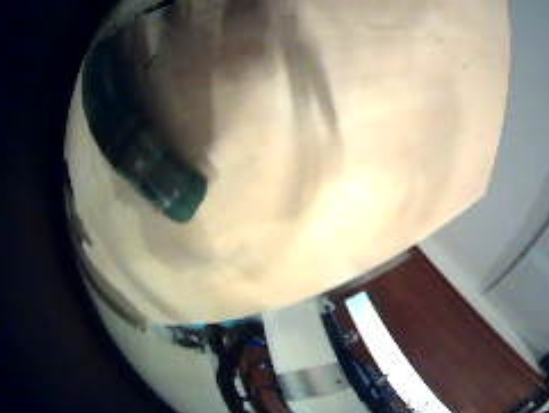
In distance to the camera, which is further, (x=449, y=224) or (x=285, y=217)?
(x=449, y=224)

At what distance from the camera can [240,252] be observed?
0.145 m

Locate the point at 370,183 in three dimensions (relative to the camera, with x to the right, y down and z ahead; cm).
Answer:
(6.6, -1.5, 10.8)

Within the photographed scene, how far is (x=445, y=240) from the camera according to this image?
0.817 m

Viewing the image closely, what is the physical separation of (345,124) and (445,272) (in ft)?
4.782

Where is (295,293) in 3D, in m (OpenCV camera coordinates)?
(0.015, 0.096, 0.193)

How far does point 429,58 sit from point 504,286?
130.2 cm

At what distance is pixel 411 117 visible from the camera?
75 millimetres

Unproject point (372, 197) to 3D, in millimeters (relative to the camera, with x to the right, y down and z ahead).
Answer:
(72, -5, 116)

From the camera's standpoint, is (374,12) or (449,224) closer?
(374,12)

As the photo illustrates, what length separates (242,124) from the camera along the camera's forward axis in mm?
87

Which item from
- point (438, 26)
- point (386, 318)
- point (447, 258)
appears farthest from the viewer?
point (386, 318)

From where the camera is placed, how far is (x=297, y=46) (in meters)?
0.062

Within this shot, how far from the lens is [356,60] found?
0.061 metres

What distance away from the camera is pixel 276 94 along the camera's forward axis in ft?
0.253

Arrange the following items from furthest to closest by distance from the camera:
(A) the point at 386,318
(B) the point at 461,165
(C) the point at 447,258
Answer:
(A) the point at 386,318 → (C) the point at 447,258 → (B) the point at 461,165

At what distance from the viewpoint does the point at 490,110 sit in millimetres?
53

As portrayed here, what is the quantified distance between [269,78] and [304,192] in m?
0.069

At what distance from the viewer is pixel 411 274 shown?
1.107 meters

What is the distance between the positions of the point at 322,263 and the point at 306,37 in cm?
17.1

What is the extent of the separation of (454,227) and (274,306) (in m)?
1.158

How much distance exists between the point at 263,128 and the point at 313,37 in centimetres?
5.2
